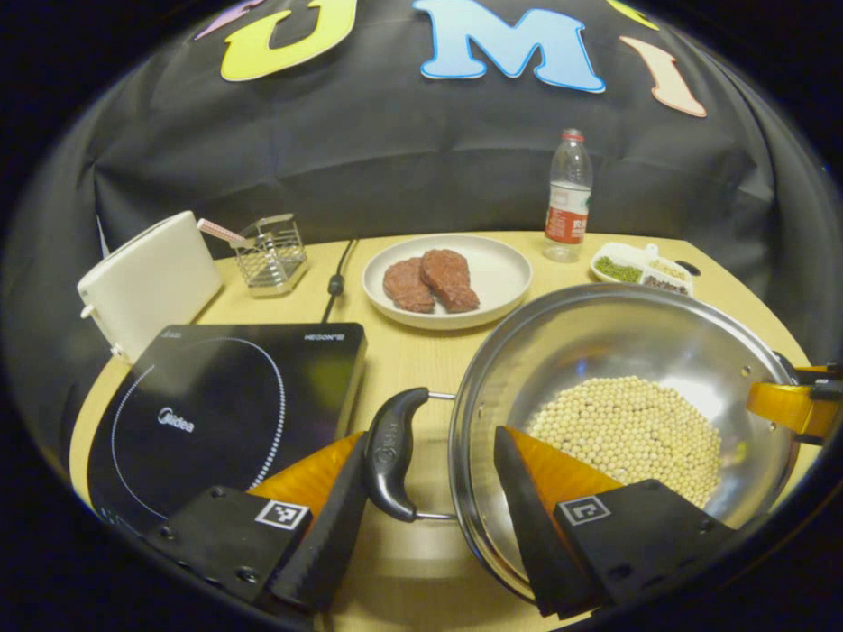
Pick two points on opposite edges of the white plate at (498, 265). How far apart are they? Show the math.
Physical size: about 21.0 cm
Edges: (362, 282), (529, 282)
Size in pixels = 529 - 362 = 167 px
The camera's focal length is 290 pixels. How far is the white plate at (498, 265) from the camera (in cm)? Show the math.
Distance = focal length * physical size / size in pixels = 290 * 21.0 / 167 = 36.5 cm
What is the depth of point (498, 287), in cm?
35.4
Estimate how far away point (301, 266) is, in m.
0.432
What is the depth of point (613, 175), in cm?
40.9
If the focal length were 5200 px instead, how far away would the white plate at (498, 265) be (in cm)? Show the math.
Distance = focal length * physical size / size in pixels = 5200 * 21.0 / 167 = 653.9 cm
